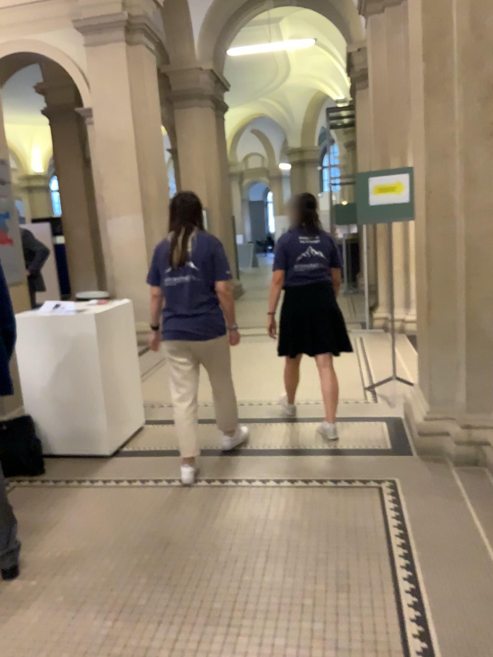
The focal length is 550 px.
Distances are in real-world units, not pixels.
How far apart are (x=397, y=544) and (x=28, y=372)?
8.38ft

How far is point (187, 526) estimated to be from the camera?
2.75 m

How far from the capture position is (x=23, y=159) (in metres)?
4.18

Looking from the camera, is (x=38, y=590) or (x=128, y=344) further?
(x=128, y=344)

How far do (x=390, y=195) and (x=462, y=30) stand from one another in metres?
1.41

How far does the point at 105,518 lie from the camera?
2.88 metres

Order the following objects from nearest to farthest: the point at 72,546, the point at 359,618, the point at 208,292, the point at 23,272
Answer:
the point at 359,618 → the point at 72,546 → the point at 208,292 → the point at 23,272

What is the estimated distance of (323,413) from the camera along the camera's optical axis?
4.13 m

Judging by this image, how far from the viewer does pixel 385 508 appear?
2771mm

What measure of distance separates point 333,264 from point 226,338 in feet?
3.46

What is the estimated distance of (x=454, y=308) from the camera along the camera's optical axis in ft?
10.7

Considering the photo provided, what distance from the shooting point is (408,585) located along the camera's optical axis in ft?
7.16

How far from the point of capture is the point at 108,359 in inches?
145

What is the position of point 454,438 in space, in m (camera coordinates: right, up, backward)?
(1.22, -0.69, -3.23)

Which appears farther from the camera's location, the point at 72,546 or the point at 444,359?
the point at 444,359

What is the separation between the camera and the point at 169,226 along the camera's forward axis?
10.9 ft

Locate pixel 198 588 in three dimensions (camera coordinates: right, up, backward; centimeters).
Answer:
(-20, -109, -226)

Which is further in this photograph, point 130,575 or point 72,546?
point 72,546

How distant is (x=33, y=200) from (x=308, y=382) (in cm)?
273

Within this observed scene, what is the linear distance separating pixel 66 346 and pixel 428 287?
92.8 inches

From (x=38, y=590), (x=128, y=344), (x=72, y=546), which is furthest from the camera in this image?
(x=128, y=344)

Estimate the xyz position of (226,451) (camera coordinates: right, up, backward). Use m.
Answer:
(-0.13, -0.85, -3.59)

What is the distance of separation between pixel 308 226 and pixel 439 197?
2.90 feet
